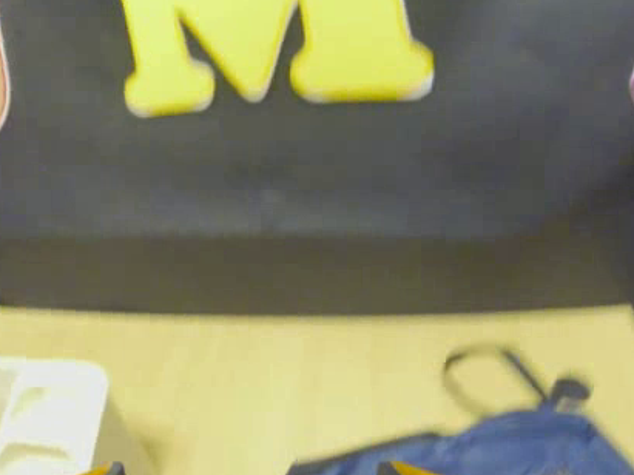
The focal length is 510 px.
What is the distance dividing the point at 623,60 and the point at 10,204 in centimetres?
82.6

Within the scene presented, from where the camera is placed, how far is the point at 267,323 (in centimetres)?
73.6

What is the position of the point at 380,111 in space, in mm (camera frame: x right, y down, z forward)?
(70, -152, 524)

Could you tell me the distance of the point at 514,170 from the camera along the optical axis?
0.521m

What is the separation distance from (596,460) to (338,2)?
1.943 feet

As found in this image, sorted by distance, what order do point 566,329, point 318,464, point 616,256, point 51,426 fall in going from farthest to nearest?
point 566,329 > point 616,256 > point 318,464 > point 51,426

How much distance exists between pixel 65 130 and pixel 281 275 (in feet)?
1.195

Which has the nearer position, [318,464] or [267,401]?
[318,464]

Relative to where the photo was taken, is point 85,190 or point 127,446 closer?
point 127,446

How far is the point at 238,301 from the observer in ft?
2.364

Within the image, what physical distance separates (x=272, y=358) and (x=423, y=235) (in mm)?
276

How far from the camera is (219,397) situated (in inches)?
24.10

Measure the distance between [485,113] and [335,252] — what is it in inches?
10.23

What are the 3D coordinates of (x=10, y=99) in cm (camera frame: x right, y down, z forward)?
(-40.8, -23.2, 58.7)

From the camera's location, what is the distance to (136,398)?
616mm

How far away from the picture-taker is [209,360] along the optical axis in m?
0.675

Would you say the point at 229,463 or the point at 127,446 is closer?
the point at 127,446

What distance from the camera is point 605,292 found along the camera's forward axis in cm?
62.2

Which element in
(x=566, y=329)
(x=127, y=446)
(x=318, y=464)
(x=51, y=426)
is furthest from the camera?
(x=566, y=329)

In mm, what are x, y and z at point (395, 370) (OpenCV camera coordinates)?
(105, 190, 629)

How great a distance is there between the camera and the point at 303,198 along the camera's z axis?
1.934 ft

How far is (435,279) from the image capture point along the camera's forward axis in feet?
2.103

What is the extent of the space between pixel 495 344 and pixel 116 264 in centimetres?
55.1
